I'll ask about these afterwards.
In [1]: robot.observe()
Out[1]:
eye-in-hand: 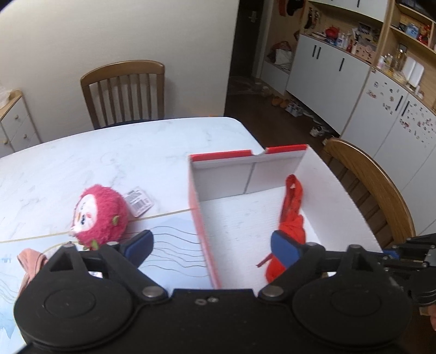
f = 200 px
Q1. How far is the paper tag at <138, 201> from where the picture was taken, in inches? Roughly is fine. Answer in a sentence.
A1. Seen from the camera, the paper tag at <138, 201> lies at a depth of 13 inches.

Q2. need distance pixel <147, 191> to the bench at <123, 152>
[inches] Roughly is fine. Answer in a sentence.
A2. The Euclidean distance from pixel <147, 191> to the bench at <123, 152> measures 5 inches.

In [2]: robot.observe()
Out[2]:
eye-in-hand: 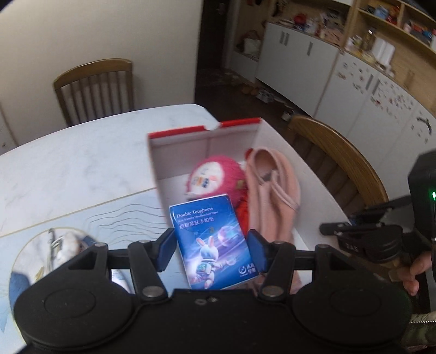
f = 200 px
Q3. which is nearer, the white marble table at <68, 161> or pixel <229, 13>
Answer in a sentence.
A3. Between the white marble table at <68, 161> and pixel <229, 13>, the lens is nearest to the white marble table at <68, 161>.

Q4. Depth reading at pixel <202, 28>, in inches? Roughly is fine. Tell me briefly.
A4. The range from the camera to pixel <202, 28> is 86 inches.

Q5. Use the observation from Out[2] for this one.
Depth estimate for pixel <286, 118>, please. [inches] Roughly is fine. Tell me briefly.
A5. Pixel <286, 118> appears at a camera distance of 79 inches.

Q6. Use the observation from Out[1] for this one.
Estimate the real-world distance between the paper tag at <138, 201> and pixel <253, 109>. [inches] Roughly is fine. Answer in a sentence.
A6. The straight-line distance between the paper tag at <138, 201> and pixel <253, 109> is 83 inches.

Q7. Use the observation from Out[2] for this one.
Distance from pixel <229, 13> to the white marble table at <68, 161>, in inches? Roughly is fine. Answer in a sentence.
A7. The white marble table at <68, 161> and pixel <229, 13> sit about 117 inches from each other.

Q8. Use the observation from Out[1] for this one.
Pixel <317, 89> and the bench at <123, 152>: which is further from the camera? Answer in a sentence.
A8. Depth comparison of pixel <317, 89> and the bench at <123, 152>: the farther is pixel <317, 89>.

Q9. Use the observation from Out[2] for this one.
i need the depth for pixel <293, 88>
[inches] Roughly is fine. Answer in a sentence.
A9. From the look of it, pixel <293, 88> is 74 inches from the camera.

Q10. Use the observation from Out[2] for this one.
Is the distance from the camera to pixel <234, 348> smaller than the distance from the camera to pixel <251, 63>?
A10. Yes.

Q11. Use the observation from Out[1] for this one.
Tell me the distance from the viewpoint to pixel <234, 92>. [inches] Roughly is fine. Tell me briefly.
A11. The photo places pixel <234, 92> at a depth of 95 inches.

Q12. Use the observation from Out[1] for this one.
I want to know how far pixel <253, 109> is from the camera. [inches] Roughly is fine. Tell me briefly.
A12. The z-distance from the camera to pixel <253, 109> is 86 inches.

